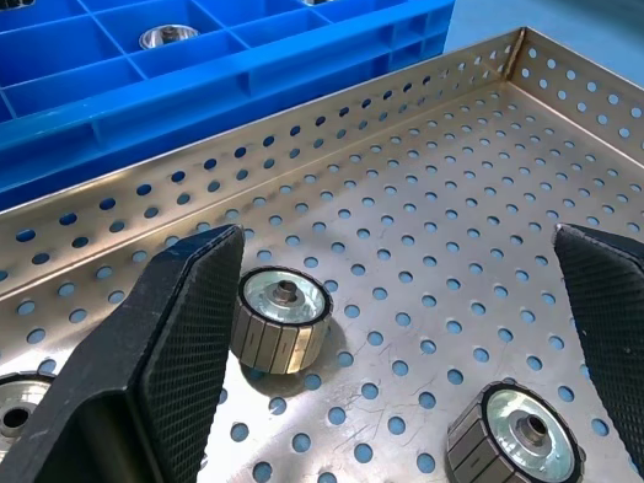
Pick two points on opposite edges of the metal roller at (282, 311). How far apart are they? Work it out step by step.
True size ≈ 3.6 cm
Edges: (270, 373), (291, 270)
Size in pixels = √((291 − 270)² + (373 − 270)²) = 105 px
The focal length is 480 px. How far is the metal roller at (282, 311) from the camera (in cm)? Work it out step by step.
Distance = focal length × true size ÷ size in pixels = 480 × 3.6 ÷ 105 = 16.5 cm
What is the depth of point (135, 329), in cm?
6.4
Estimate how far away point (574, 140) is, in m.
0.286
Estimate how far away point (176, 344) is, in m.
0.067
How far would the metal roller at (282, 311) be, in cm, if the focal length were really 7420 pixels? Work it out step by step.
Distance = focal length × true size ÷ size in pixels = 7420 × 3.6 ÷ 105 = 254.4 cm
